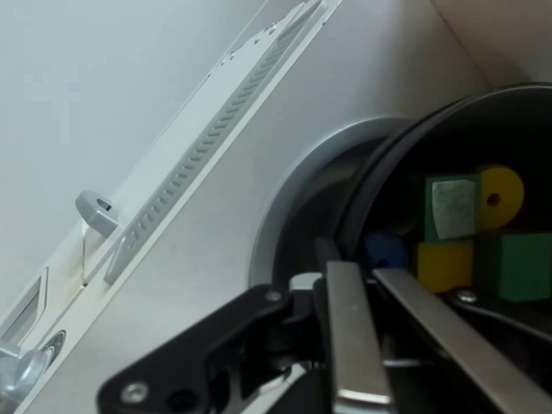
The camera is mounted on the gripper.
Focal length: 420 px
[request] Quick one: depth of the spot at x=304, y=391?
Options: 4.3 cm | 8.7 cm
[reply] 8.7 cm
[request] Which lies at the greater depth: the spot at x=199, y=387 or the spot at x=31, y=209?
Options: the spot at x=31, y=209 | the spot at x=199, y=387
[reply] the spot at x=31, y=209
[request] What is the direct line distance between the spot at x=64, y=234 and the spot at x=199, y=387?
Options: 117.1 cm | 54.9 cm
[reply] 54.9 cm
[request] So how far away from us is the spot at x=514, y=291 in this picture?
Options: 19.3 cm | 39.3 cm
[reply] 19.3 cm
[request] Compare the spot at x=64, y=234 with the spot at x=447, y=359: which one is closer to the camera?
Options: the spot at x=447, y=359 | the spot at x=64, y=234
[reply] the spot at x=447, y=359
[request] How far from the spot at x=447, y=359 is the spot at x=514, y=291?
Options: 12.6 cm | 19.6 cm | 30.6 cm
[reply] 12.6 cm
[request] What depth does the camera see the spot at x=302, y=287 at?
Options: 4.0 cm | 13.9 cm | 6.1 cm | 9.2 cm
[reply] 13.9 cm
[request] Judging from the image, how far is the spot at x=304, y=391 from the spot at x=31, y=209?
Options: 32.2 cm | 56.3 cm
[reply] 56.3 cm
